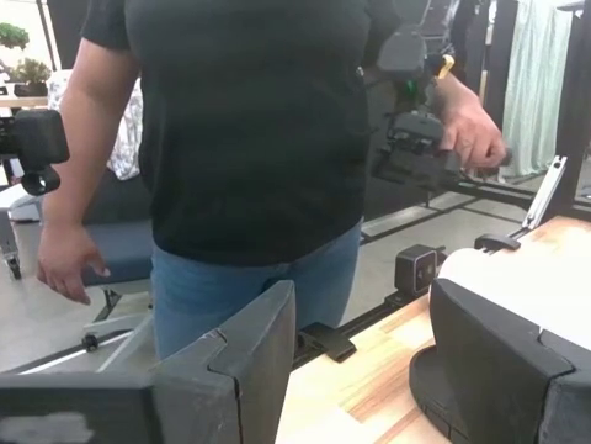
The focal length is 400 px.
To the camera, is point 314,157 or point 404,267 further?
point 314,157

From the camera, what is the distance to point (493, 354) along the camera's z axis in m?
0.07

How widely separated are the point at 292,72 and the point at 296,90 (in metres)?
0.02

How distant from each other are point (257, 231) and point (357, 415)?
0.28 meters

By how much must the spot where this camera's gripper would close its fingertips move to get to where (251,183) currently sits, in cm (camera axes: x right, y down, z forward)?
(-7.3, -6.7, 39.7)

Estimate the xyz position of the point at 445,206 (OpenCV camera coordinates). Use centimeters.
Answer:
(137.4, -14.1, 359.2)

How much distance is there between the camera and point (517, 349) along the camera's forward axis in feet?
0.21

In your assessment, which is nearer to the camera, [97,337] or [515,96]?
[97,337]

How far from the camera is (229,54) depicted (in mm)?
451

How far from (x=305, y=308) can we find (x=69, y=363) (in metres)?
1.51

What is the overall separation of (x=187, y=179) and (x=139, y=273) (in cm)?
97.2

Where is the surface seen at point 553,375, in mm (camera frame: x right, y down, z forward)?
(38, 23, 56)

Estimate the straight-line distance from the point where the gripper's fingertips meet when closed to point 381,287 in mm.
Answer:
2246

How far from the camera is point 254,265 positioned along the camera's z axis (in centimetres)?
55.2

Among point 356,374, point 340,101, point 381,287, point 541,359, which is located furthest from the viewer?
point 381,287

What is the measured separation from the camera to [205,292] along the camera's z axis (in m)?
0.56

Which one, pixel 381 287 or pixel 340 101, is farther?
pixel 381 287

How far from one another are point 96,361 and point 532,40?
3.88 metres

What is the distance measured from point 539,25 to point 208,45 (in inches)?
150.02

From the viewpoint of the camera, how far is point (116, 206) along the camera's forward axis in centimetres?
159.5

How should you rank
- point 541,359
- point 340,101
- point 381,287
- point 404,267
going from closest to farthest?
point 541,359 → point 404,267 → point 340,101 → point 381,287

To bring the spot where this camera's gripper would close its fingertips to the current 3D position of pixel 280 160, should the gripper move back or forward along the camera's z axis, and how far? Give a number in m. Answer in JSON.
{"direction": "forward", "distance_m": 0.395}

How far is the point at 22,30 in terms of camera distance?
8.644 feet

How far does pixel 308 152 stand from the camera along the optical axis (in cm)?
51.1

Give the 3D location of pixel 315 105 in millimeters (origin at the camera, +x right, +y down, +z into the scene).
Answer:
(26, -144, 497)

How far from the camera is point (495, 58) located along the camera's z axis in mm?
3366

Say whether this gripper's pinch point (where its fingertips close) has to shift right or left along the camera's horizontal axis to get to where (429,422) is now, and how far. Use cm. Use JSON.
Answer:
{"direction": "right", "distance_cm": 8.1}
